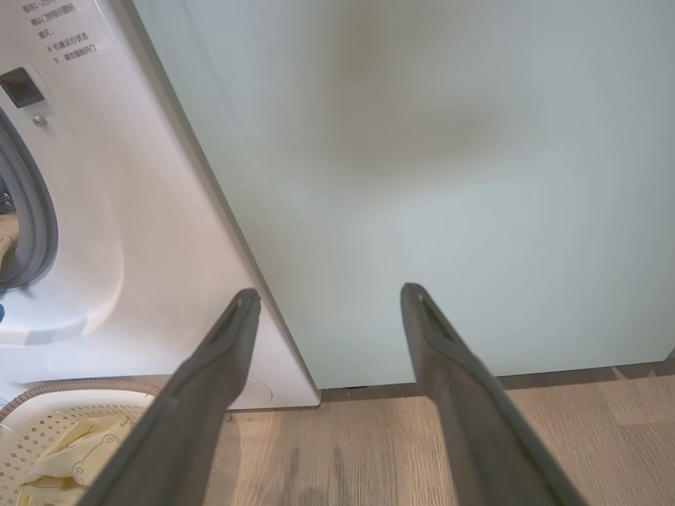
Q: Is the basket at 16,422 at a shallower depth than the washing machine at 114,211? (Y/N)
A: N.
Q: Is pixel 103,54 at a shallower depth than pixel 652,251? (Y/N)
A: Y.
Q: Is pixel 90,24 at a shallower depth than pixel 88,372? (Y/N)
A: Y.
